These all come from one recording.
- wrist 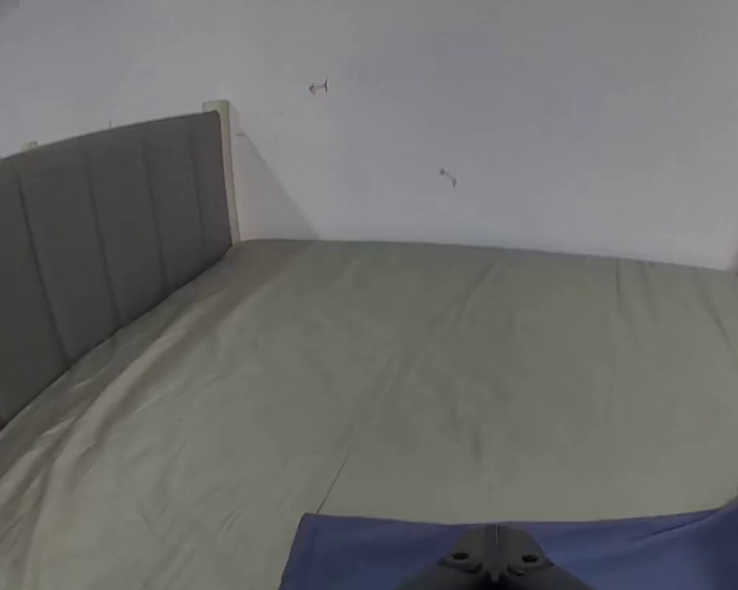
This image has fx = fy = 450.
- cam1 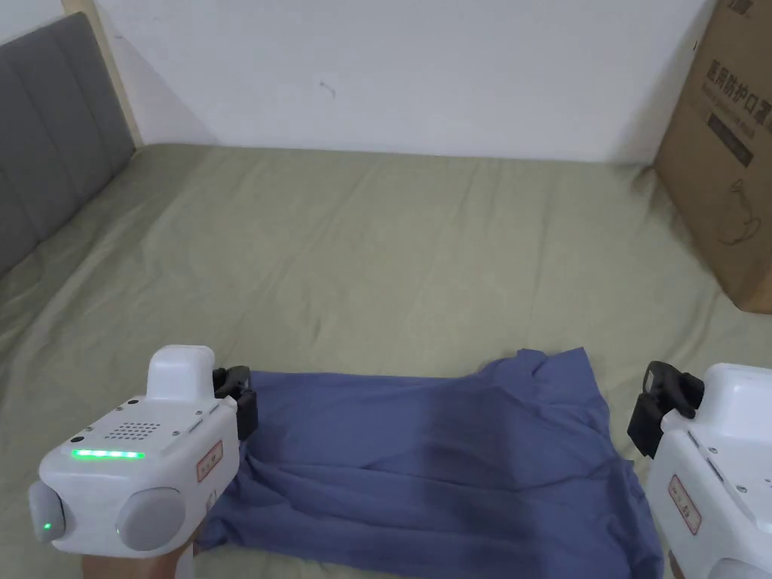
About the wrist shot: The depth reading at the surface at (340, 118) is 109.6 cm.
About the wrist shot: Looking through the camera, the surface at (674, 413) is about 45.9 cm away.
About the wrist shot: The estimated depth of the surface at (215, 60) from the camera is 110.7 cm.
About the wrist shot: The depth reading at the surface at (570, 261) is 99.0 cm.
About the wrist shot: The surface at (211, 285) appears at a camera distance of 96.6 cm.
